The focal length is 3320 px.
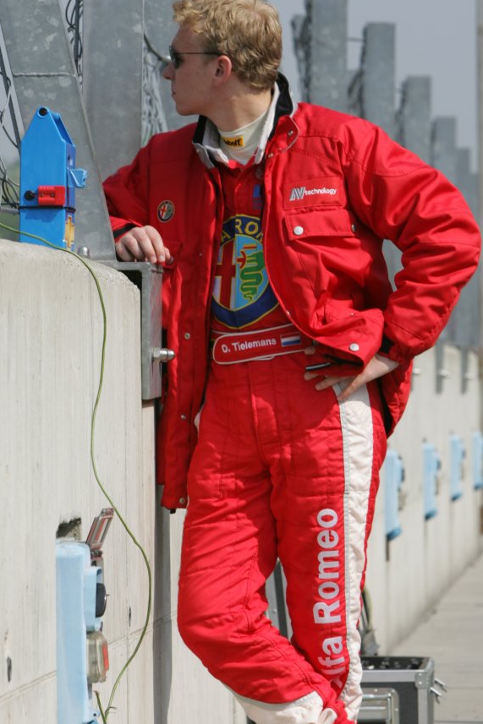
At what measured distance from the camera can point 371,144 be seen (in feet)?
26.4

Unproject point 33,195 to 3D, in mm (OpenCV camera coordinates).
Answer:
(-476, -381, 7592)

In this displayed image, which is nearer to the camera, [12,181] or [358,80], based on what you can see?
[12,181]

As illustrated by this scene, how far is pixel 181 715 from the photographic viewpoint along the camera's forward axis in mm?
8913

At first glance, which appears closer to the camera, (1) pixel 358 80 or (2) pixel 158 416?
(2) pixel 158 416

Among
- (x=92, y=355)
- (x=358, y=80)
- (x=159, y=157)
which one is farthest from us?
(x=358, y=80)

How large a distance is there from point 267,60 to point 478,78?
2723 centimetres

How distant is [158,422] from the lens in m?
8.59

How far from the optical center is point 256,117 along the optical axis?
8129 millimetres

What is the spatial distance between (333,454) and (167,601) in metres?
1.03

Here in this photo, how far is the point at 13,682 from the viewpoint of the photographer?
5858 millimetres

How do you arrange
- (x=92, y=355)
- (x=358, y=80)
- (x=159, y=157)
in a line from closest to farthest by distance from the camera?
(x=92, y=355) → (x=159, y=157) → (x=358, y=80)

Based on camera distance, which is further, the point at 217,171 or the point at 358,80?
the point at 358,80

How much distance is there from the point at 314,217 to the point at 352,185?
13 cm

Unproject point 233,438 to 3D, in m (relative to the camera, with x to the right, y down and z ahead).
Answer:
(-0.02, 0.19, 8.01)

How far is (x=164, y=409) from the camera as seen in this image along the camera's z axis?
8426mm

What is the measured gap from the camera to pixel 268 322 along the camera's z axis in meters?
8.06

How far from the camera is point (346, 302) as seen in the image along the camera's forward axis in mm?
8089

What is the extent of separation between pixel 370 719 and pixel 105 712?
3875 millimetres

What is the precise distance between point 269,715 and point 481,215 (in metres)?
26.0

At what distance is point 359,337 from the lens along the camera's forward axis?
7.91m

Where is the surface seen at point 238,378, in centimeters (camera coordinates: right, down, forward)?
(-1, 4, 803)

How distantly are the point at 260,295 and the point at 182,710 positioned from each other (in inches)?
55.1
